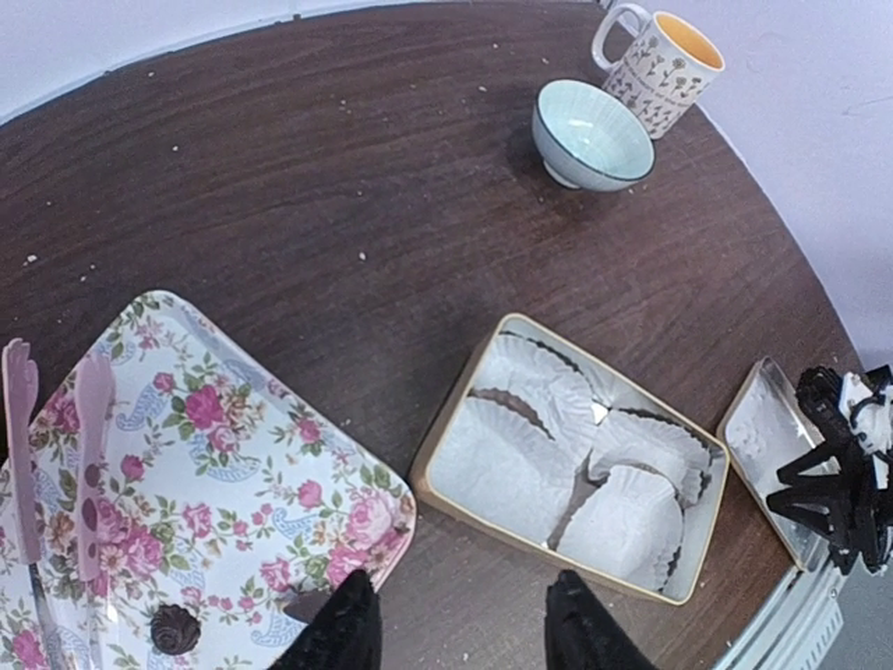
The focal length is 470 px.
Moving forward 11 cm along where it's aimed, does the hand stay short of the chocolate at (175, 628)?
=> no
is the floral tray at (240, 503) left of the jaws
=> yes
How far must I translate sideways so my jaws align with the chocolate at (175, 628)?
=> 15.5 cm to the left
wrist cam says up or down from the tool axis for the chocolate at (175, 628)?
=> down
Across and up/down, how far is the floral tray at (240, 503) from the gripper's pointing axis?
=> 12.3 cm to the left and 8.7 cm down
